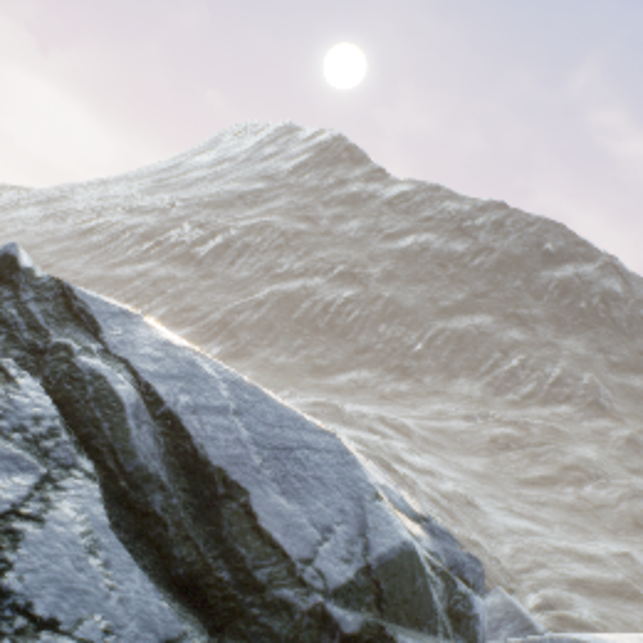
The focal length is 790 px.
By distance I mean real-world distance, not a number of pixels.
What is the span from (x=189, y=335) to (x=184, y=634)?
69.1 metres

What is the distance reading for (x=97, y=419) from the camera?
12.3 meters

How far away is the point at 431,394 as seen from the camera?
7521 centimetres

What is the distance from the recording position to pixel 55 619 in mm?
8486

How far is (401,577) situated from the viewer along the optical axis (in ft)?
43.5

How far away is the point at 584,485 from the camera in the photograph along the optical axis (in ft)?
190

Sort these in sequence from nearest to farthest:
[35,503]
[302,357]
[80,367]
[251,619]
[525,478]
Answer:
1. [35,503]
2. [251,619]
3. [80,367]
4. [525,478]
5. [302,357]

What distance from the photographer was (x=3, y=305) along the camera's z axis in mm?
13779

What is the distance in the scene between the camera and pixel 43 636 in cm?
827

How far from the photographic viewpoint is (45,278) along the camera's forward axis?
1484 cm

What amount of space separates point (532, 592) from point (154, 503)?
28682mm

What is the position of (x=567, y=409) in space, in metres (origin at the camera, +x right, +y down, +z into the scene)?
(22.42, 8.59, 76.00)

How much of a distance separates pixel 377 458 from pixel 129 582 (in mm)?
32010

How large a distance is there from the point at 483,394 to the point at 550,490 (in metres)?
20.9

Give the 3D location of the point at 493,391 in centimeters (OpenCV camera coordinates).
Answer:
(1601, 716, 7762)

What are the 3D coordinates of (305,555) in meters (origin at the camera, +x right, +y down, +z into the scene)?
(-0.29, 3.57, 11.75)

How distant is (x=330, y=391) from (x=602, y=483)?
24671 mm

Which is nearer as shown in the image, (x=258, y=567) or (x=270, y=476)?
(x=258, y=567)

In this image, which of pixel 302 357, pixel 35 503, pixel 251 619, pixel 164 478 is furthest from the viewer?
pixel 302 357

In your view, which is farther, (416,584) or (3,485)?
(416,584)

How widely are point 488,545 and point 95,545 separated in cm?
3309

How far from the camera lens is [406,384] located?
7654 centimetres

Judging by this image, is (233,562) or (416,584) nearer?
(233,562)
